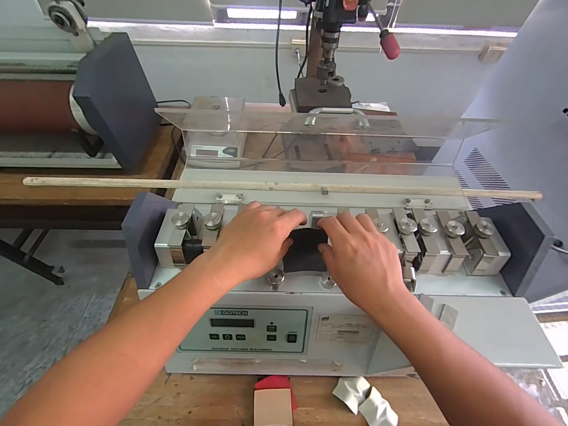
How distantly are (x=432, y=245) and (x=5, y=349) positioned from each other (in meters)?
1.889

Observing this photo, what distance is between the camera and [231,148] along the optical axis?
0.864m

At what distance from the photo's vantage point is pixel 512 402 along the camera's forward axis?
0.678 ft

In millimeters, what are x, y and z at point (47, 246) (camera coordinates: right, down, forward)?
(-1353, 190, 1385)

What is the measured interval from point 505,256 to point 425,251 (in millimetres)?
125

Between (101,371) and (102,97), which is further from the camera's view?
(102,97)

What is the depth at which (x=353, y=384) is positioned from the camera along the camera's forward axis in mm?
493

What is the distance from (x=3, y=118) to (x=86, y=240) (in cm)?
102.0

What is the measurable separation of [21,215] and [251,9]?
1578mm

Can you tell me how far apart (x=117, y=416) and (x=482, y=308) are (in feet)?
1.626

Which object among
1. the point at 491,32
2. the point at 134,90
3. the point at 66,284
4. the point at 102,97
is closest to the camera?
the point at 102,97

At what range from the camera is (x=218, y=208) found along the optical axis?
39.1 centimetres

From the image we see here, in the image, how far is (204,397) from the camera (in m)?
0.483

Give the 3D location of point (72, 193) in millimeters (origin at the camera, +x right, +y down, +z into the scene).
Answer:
(-680, -62, 780)

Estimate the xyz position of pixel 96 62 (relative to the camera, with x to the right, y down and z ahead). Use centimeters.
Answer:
(-50.1, -40.2, 64.8)

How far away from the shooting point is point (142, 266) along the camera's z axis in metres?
0.350

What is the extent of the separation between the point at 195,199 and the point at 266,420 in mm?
435

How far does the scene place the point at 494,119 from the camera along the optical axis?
3.597 ft

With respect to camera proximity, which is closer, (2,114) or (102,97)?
(102,97)

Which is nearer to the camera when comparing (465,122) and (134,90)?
(134,90)

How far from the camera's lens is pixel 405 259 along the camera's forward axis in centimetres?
38.5

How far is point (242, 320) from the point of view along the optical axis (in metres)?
0.391

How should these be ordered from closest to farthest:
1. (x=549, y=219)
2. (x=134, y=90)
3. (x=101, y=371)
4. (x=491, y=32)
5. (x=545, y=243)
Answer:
(x=101, y=371) < (x=545, y=243) < (x=134, y=90) < (x=549, y=219) < (x=491, y=32)
